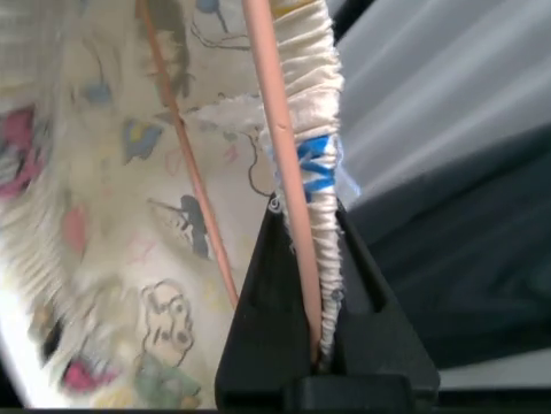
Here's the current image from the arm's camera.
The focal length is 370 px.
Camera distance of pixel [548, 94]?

97.1 cm.

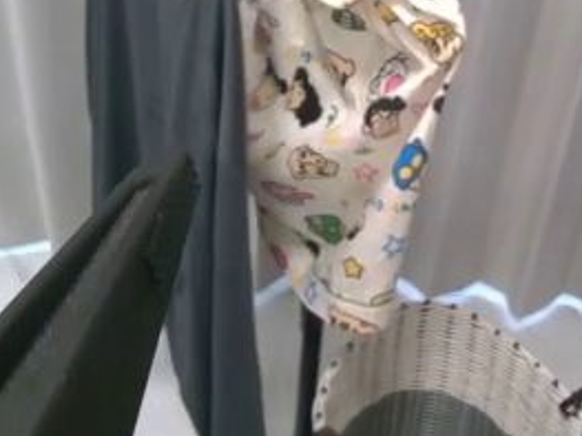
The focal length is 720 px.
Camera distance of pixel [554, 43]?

122.7 cm.

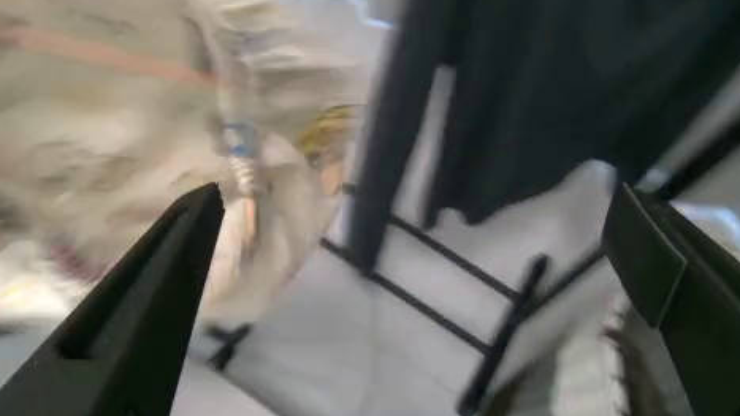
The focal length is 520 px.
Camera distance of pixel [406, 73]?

50.5 cm.

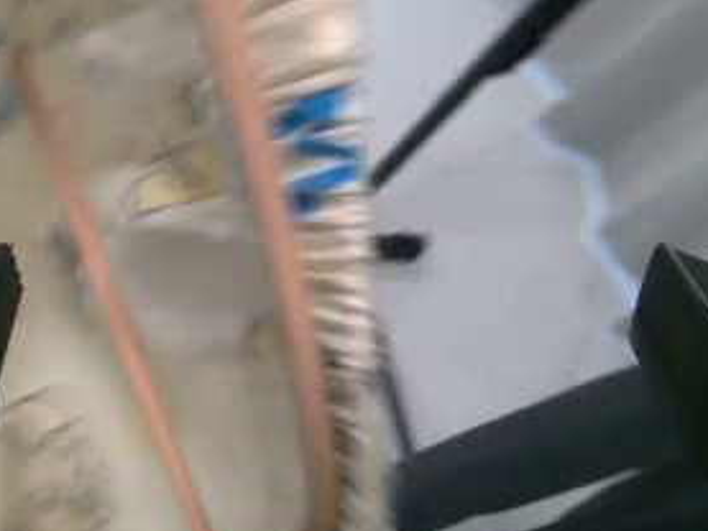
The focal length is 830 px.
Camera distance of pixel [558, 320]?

141.3 cm.

